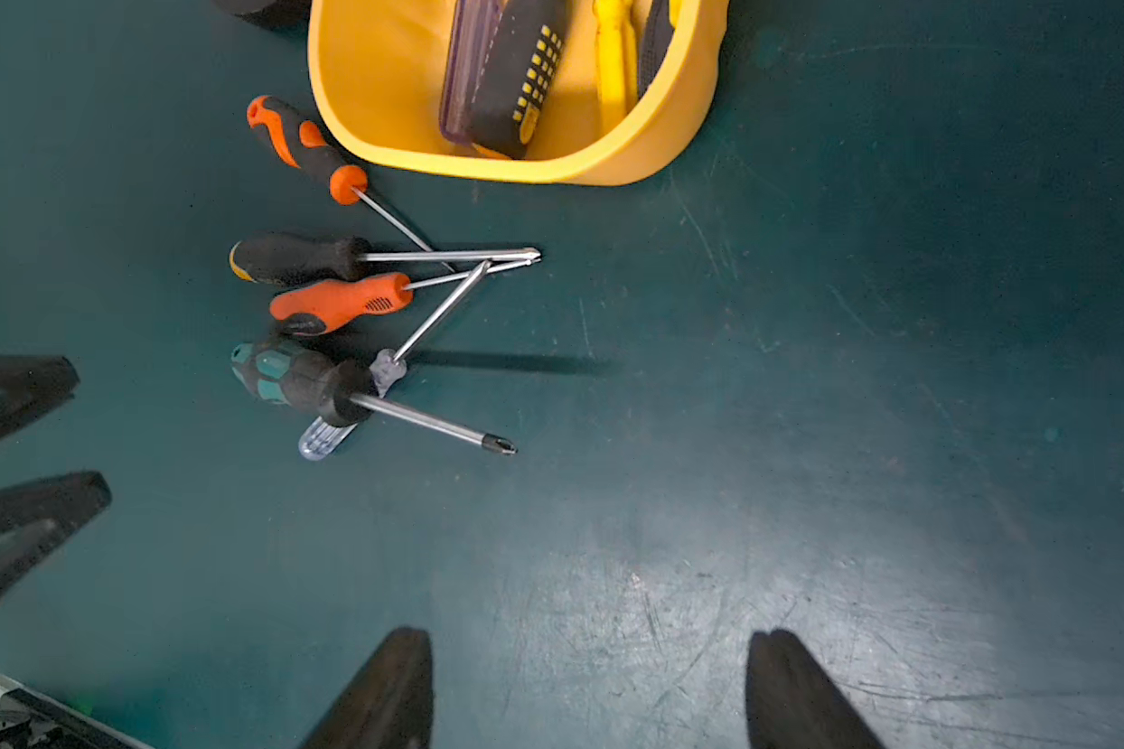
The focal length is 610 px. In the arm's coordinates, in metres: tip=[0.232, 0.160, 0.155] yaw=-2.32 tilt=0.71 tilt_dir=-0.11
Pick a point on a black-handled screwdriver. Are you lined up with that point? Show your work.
Black-handled screwdriver: at (524, 53)
Going straight down, the gripper lands at: (749, 503)
Offset right in the image ≈ -0.082 m
Offset up in the image ≈ 0.171 m
Image right, in the arm's axes = (cos(yaw), sin(yaw)) = (cos(-2.32), sin(-2.32)) = (-0.681, -0.732)
Image up, in the arm's axes = (-sin(yaw), cos(yaw)) = (0.732, -0.681)
Move = offset right * image right + offset up * image up = -0.082 * (-0.681, -0.732) + 0.171 * (0.732, -0.681) = (0.181, -0.056) m
Target = tip + move = (0.232, 0.160) + (0.181, -0.056) = (0.413, 0.104) m
Distance to move = sqrt(0.181^2 + (-0.056)^2) = 0.189 m
Lined up (within 0.02 m)? 0.189 >= 0.02, so no
